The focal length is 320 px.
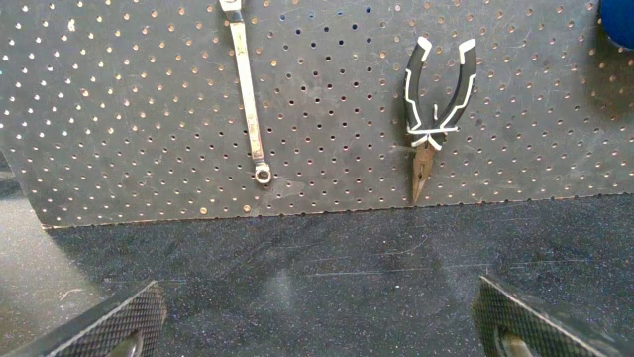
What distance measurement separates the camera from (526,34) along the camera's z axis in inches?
11.49

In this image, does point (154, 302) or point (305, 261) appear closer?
point (154, 302)

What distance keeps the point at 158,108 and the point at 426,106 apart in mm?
274

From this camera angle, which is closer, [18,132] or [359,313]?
[359,313]

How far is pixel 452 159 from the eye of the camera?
34.7cm

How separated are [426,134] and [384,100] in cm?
5.3

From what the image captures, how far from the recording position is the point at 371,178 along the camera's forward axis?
360 mm

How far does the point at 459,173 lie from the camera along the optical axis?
1.162ft

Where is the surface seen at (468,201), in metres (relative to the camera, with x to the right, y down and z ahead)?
(0.183, 0.026, 0.370)

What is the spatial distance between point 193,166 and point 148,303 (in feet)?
0.928

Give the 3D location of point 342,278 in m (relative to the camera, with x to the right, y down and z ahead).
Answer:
(0.030, 0.090, 0.294)

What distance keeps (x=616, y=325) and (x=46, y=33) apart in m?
0.537

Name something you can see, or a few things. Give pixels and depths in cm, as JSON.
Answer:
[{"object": "wrench", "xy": [249, 89], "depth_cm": 31.5}, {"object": "pliers", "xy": [413, 96], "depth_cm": 28.9}]

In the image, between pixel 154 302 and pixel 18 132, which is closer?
pixel 154 302

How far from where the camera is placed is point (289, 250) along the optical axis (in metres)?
0.332

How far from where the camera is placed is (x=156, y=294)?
0.323ft

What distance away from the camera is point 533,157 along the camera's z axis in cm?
34.4

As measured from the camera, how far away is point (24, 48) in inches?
12.11
